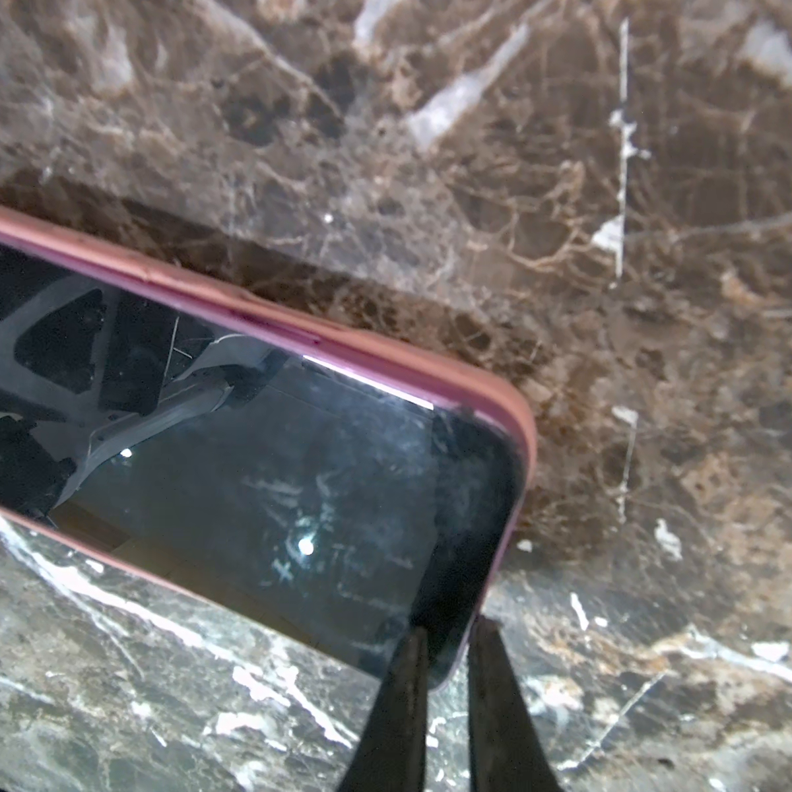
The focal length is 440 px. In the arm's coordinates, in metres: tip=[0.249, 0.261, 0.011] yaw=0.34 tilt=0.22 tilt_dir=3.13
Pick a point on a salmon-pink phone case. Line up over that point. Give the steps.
Salmon-pink phone case: pixel (441, 381)
Going straight down, the gripper lands at: (442, 646)
Error right in the picture ≈ -0.001 m
Error up in the picture ≈ 0.053 m
Picture right, in the arm's axes = (cos(yaw), sin(yaw)) = (cos(0.34), sin(0.34)) = (0.943, 0.333)
Picture up, in the arm's axes = (-sin(yaw), cos(yaw)) = (-0.333, 0.943)
Move = error right × picture right + error up × picture up = -0.001 × (0.943, 0.333) + 0.053 × (-0.333, 0.943) = (-0.019, 0.050) m
Goal = tip + move = (0.249, 0.261) + (-0.019, 0.050) = (0.230, 0.311) m
Length of the move = √((-0.019)² + 0.050²) = 0.053 m
Already lined up (within 0.02 m)? 0.053 ≥ 0.02, so no
